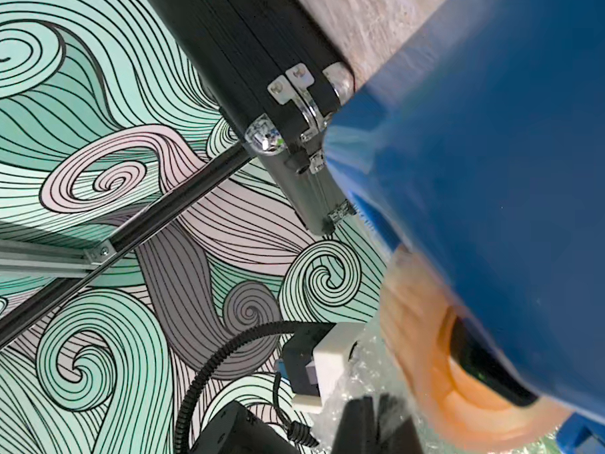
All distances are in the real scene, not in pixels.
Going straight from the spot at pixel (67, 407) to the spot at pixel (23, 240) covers 29.5 cm.
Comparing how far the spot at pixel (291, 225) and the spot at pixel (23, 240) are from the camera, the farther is the spot at pixel (291, 225).
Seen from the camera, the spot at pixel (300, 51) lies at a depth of 22.4 cm.
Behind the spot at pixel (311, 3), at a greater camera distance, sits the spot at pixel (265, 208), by 61.9 cm.
